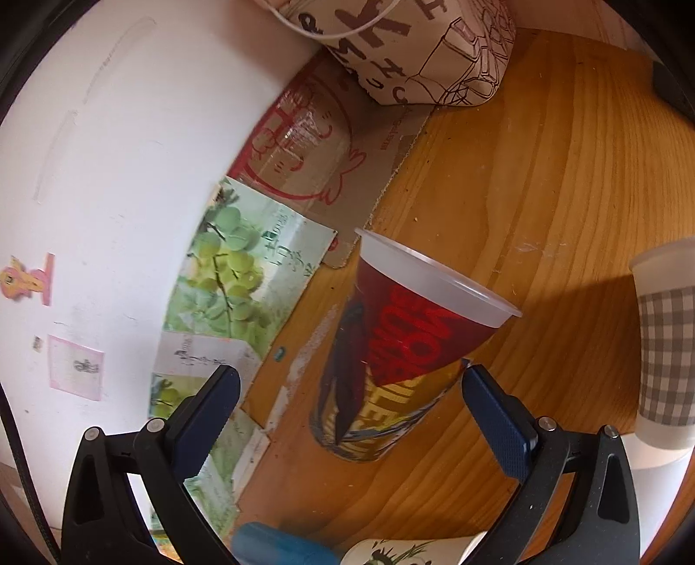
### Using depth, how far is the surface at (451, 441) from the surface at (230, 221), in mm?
245 mm

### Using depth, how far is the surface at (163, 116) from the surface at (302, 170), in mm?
147 mm

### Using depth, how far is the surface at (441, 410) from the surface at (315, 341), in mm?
121 mm

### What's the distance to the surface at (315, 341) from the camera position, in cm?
22.7 cm

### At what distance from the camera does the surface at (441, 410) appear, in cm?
14.7 cm

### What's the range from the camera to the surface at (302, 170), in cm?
24.6 cm

